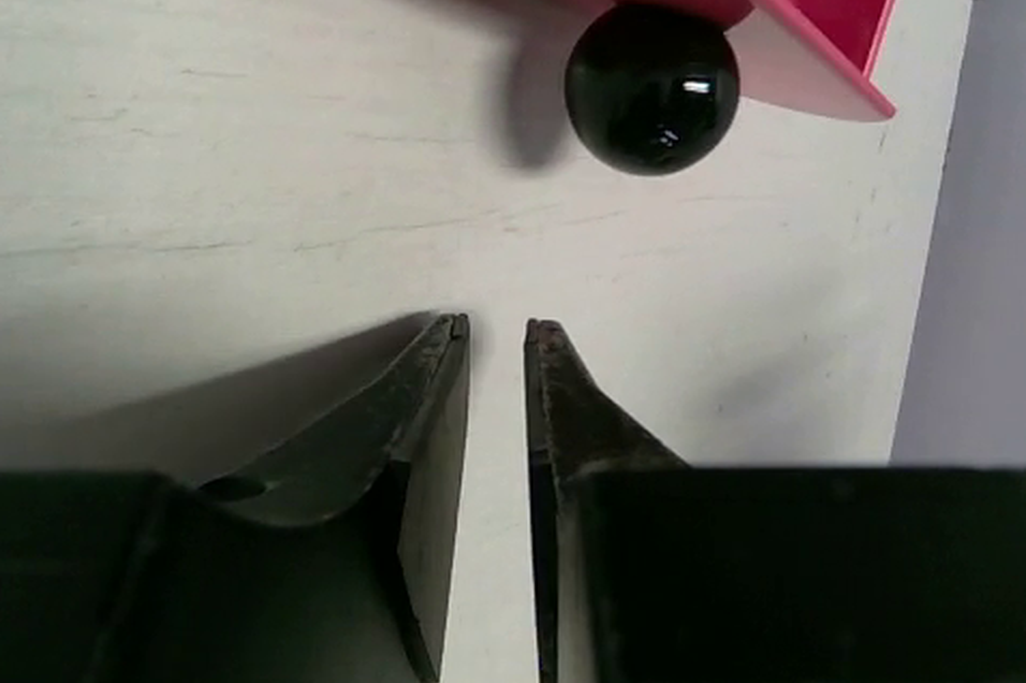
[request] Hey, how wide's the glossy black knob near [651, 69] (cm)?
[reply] ~2.9 centimetres
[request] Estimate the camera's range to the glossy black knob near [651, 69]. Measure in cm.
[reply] ~13.4 centimetres
